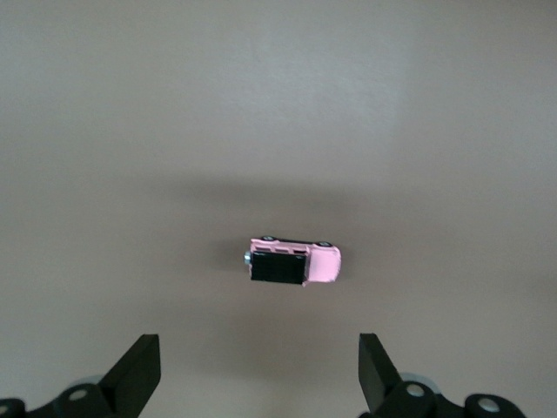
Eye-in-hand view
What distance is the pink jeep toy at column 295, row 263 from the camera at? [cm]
43.8 cm
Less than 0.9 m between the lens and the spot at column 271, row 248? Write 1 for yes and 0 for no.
1
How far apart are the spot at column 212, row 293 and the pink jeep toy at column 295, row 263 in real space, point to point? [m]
0.150 m
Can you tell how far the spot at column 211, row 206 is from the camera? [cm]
47.5 cm
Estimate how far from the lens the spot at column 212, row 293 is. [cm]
50.6 cm
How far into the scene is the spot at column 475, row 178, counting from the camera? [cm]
45.4 cm
